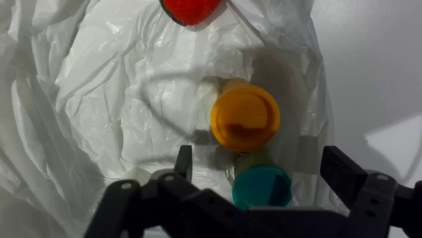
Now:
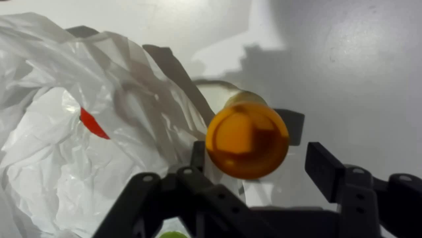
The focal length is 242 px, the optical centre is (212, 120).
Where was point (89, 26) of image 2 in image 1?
out of view
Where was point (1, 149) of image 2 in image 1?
[54, 83]
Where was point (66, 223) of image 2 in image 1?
[134, 159]
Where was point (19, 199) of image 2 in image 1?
[80, 140]
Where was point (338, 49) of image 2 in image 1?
out of view
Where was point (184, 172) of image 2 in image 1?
on the gripper
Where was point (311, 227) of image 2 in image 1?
on the gripper
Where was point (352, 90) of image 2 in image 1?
out of view
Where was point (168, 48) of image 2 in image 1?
out of view
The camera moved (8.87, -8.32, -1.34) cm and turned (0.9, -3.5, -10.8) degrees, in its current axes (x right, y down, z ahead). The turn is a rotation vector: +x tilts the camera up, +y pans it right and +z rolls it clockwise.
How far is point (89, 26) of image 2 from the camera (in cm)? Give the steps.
In image 1: out of view, so can't triangulate
Depth ≈ 18.9 cm
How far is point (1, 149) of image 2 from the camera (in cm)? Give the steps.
In image 1: (54, 83)
Lens distortion: small
Without the rotation = (54, 83) rotated by (-0.9, 3.5, 10.8) degrees = (84, 62)
Disparity in y = 62 - 149 = -87 px
Pixels from centre = 62 - 120 = -58 px
Depth = (focal length * move down - pixels from centre * move ahead) / disparity = (242 * (-8.32) - (-58) * (-1.34)) / (-87) = (-2013.44 - 77.72) / (-87) = -2091.16 / (-87) = 24.0 cm
